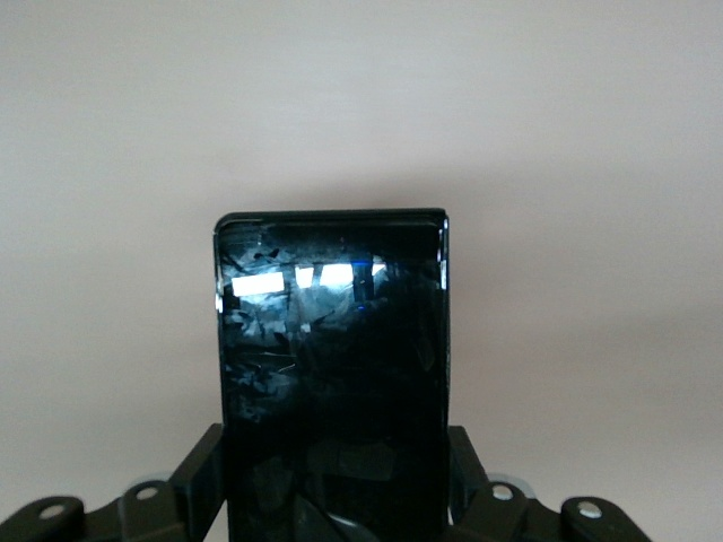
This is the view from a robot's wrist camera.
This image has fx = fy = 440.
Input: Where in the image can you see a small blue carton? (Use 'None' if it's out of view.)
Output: None
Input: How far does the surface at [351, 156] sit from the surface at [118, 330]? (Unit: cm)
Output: roughly 20.4 centimeters
